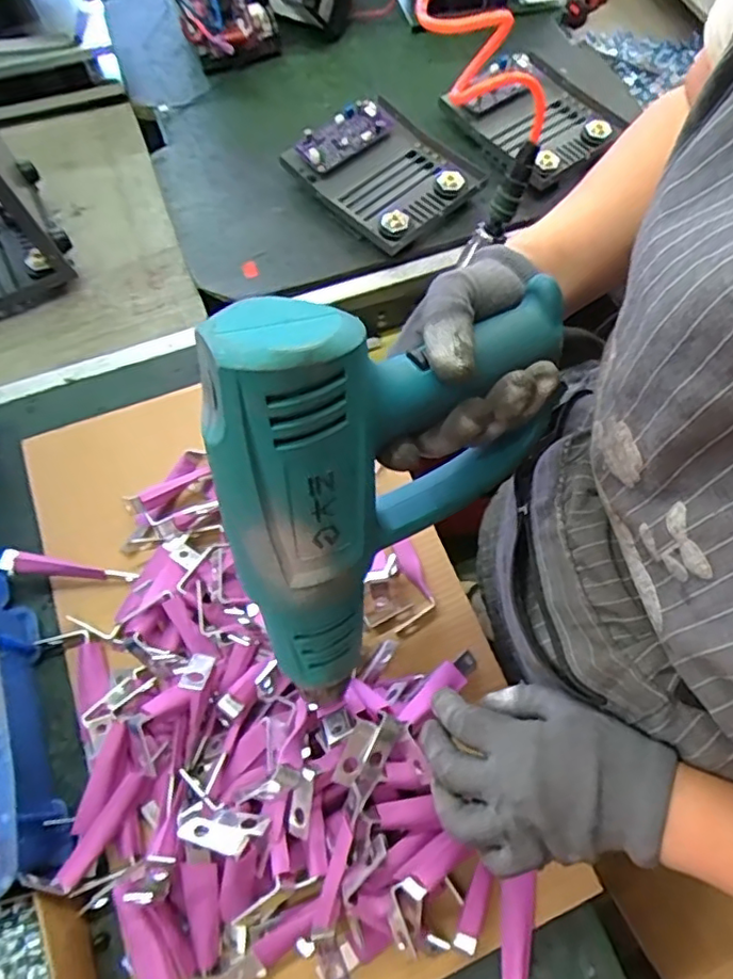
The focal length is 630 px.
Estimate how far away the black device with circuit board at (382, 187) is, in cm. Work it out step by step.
Edge pixels: (327, 122), (440, 227)
Physical span ≈ 17.4 cm
Span in the image = √((440 − 327)² + (227 − 122)²) = 154 px
Depth = focal length × physical span / span in the image = 630 × 17.4 / 154 = 71.2 cm
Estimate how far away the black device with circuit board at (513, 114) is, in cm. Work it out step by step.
Edge pixels: (491, 64), (585, 167)
Physical span ≈ 16.9 cm
Span in the image = √((585 − 491)² + (167 − 64)²) = 139 px
Depth = focal length × physical span / span in the image = 630 × 16.9 / 139 = 76.6 cm
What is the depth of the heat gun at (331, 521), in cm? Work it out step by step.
Edge pixels: (318, 303), (318, 701)
Physical span ≈ 22.6 cm
Span in the image = 701 − 303 = 398 px
Depth = focal length × physical span / span in the image = 630 × 22.6 / 398 = 35.8 cm
